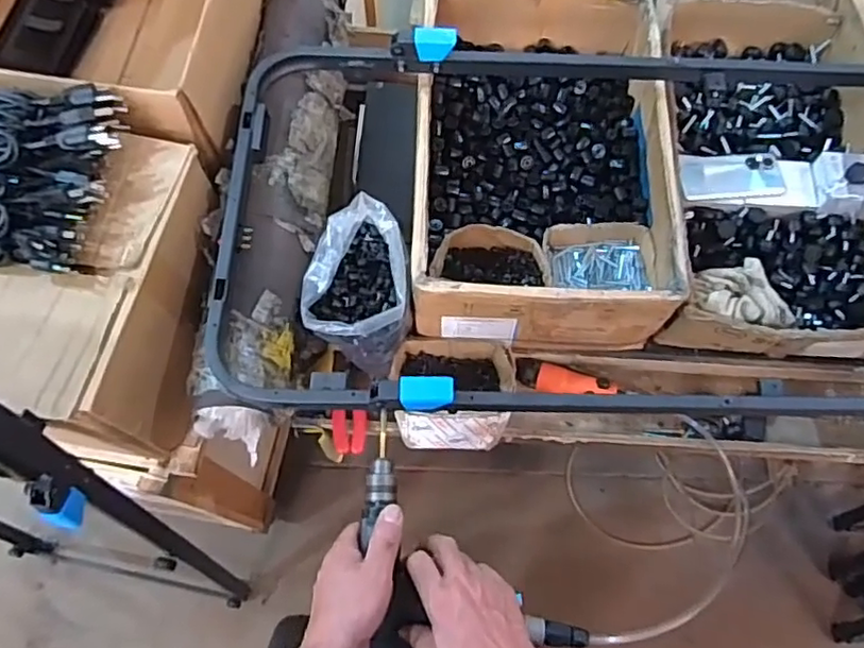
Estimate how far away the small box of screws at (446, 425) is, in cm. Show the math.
Edges: (398, 374), (515, 374)
Real span ≈ 16.2 cm
Apparent span = 515 - 398 = 117 px
Focal length ≈ 650 px
Distance = focal length · real span / apparent span = 650 · 16.2 / 117 = 90.0 cm
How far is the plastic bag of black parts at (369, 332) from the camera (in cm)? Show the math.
Edges: (367, 193), (367, 375)
Real span ≈ 24.4 cm
Apparent span = 375 - 193 = 182 px
Distance = focal length · real span / apparent span = 650 · 24.4 / 182 = 87.1 cm
